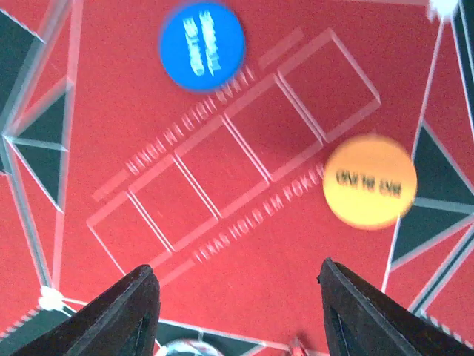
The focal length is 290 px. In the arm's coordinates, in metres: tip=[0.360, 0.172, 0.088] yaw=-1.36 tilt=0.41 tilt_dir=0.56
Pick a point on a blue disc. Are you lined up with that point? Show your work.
Blue disc: pixel (201, 44)
Spot straight below the gripper: (258, 225)
Error right in the image ≈ -0.030 m
Error up in the image ≈ 0.102 m
Image right, in the arm's axes = (cos(yaw), sin(yaw)) = (cos(-1.36), sin(-1.36)) = (0.209, -0.978)
Image up, in the arm's axes = (-sin(yaw), cos(yaw)) = (0.978, 0.209)
Move = error right * image right + error up * image up = -0.030 * (0.209, -0.978) + 0.102 * (0.978, 0.209) = (0.093, 0.051) m
Target = tip + move = (0.360, 0.172) + (0.093, 0.051) = (0.453, 0.223) m
Distance to move = sqrt(0.093^2 + 0.051^2) = 0.106 m
Lined up (within 0.02 m)? 0.106 >= 0.02, so no
